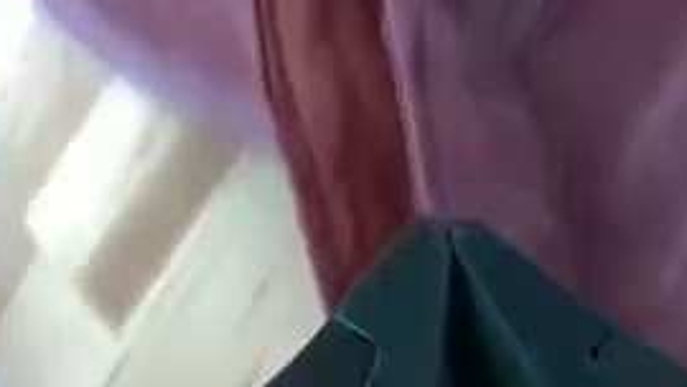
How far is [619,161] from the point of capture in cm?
15.3

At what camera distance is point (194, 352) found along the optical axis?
195 millimetres

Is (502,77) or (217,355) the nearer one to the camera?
(502,77)

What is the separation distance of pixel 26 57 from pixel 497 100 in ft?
0.448

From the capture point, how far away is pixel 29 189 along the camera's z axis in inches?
8.77

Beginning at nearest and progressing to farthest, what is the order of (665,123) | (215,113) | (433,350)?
1. (433,350)
2. (665,123)
3. (215,113)

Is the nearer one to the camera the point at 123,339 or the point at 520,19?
the point at 520,19

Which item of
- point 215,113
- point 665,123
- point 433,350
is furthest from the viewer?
point 215,113

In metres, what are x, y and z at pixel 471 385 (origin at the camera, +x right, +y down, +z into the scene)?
(0.013, 0.020, 0.086)

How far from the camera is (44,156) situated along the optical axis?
8.70 inches

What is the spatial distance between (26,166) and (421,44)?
12.0cm

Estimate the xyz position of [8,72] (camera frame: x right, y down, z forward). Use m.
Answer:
(-0.093, -0.034, 0.230)

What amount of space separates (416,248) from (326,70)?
0.082m

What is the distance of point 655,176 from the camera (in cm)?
15.0

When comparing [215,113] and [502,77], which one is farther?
[215,113]

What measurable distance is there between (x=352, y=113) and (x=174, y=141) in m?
0.056

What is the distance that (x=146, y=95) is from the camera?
0.683 ft

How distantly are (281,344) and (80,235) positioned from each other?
6.4 centimetres

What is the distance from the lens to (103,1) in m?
0.202

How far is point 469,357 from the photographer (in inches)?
3.35

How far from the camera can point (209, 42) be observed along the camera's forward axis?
191 millimetres

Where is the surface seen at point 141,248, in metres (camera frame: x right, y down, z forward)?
(-0.049, 0.013, 0.204)
